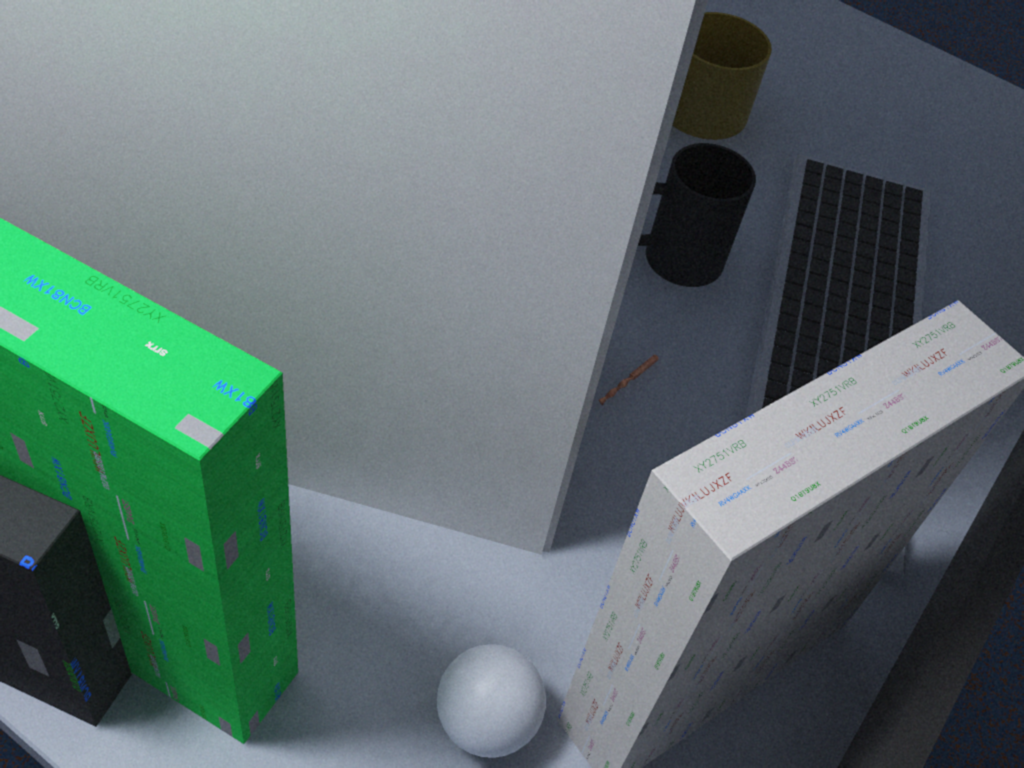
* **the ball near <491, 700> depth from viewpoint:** 68.1 cm
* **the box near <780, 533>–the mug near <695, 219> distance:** 47.1 cm
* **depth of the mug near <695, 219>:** 94.2 cm
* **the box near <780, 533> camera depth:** 51.6 cm
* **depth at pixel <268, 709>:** 72.3 cm
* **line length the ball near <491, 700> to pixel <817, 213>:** 58.4 cm
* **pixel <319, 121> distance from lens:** 56.9 cm
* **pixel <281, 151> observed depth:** 59.0 cm
